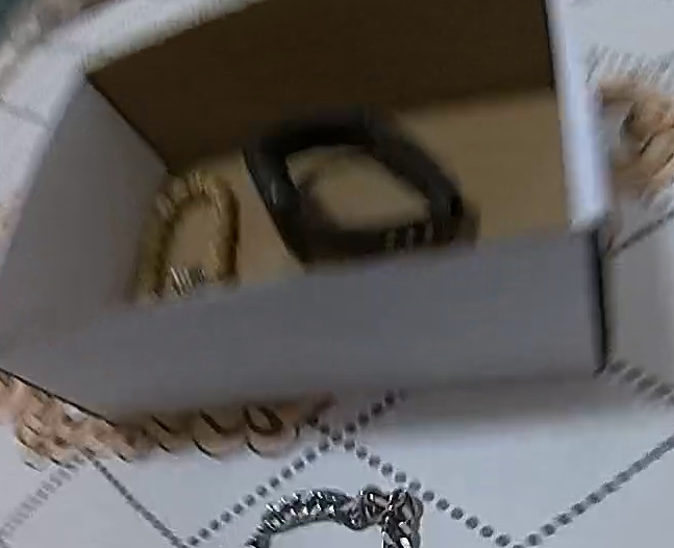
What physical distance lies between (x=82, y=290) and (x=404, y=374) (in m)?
0.124

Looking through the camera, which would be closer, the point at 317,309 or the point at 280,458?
the point at 317,309

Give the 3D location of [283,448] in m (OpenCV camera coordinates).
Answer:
(-0.017, 0.052, 0.192)

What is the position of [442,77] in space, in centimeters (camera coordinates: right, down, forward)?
(3.5, -7.2, 22.6)

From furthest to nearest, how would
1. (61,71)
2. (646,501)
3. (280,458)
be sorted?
1. (61,71)
2. (280,458)
3. (646,501)

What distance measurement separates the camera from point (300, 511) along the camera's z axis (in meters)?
0.178

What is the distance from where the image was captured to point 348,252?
0.673 feet

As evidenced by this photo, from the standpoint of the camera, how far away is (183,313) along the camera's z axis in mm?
146

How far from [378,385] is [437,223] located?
5.3 cm

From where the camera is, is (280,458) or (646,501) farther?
(280,458)

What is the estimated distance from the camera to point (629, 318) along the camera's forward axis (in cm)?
16.8

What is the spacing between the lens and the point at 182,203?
0.260m

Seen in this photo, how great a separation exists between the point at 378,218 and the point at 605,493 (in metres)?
0.117

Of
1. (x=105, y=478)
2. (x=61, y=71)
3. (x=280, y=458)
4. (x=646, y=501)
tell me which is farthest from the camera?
(x=61, y=71)

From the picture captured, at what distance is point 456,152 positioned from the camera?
0.221 m

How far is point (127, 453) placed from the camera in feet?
0.714

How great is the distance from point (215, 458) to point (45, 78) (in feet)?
1.139

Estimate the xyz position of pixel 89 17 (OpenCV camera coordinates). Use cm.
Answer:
(-19.7, -20.3, 44.4)

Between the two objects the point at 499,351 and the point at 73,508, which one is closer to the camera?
the point at 499,351

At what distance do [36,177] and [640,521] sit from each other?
21.7cm

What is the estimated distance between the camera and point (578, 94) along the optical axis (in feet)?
0.412

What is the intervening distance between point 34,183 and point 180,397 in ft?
0.301

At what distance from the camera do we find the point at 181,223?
0.259 meters
